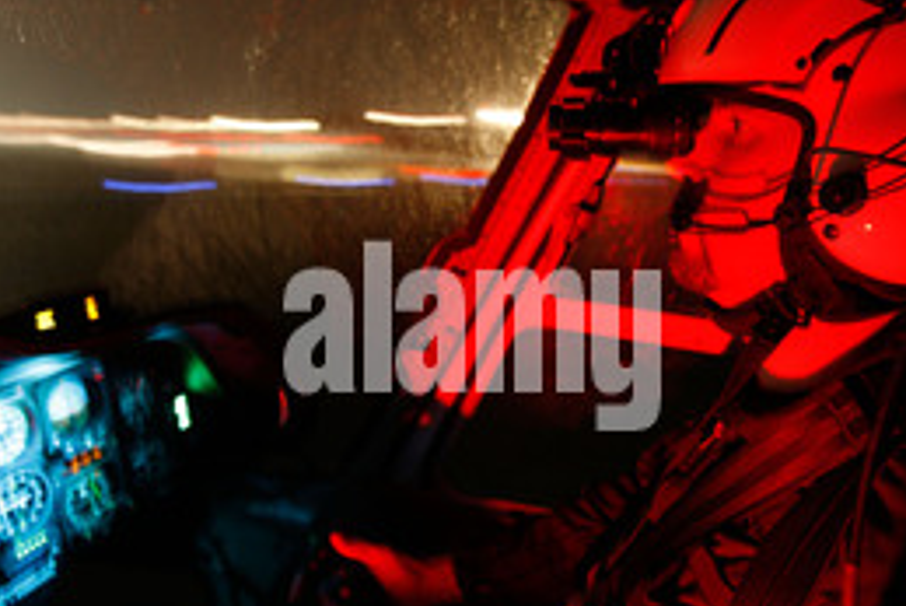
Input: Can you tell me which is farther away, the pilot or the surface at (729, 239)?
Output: The surface at (729, 239).
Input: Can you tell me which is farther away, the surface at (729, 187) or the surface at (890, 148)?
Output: The surface at (729, 187).
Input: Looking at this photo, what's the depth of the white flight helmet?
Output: Approximately 0.568 m.
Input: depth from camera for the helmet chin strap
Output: Approximately 0.598 m.
